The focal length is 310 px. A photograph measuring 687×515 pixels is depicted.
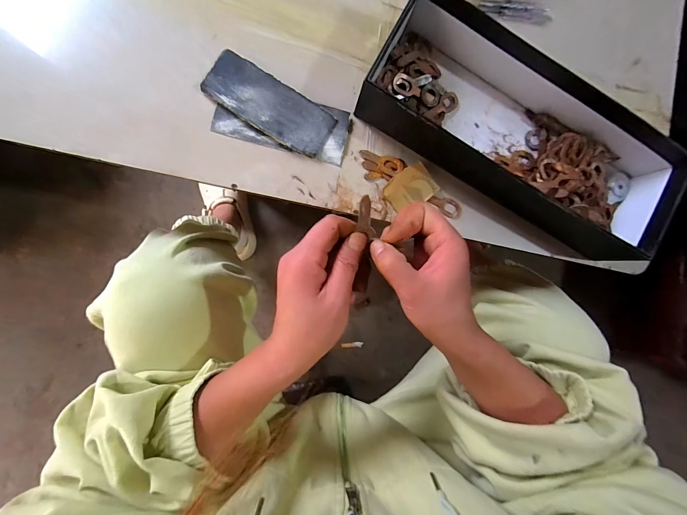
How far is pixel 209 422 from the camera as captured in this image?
0.253 m

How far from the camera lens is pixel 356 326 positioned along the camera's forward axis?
77.7 cm

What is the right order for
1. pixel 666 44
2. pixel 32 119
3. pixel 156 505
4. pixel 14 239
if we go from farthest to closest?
pixel 14 239 > pixel 666 44 > pixel 32 119 > pixel 156 505

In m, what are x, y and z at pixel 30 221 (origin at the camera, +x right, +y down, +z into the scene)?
(-0.677, -0.078, 0.660)

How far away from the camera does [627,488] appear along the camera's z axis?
242mm

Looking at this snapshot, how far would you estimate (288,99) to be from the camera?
0.326 metres

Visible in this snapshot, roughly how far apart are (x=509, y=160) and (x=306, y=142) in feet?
0.771

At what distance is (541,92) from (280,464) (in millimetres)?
488

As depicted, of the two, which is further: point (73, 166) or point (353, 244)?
point (73, 166)

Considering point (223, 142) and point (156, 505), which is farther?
point (223, 142)

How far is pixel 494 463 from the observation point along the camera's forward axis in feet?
0.945

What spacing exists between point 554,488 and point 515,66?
16.55 inches

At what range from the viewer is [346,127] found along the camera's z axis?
1.099ft

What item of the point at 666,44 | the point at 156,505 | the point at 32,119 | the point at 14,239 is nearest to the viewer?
the point at 156,505

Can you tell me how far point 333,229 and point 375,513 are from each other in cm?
25.3

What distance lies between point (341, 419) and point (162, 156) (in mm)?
380

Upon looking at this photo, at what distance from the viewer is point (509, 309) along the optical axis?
38.7 cm

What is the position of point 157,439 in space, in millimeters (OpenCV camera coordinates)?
(-152, 149, 250)

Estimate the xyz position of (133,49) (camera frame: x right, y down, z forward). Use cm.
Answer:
(-21.4, -21.1, 31.0)

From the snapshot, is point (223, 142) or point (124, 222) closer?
point (223, 142)

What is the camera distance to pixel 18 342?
0.721 meters

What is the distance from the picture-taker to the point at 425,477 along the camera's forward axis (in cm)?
29.0

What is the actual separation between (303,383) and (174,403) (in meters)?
0.520
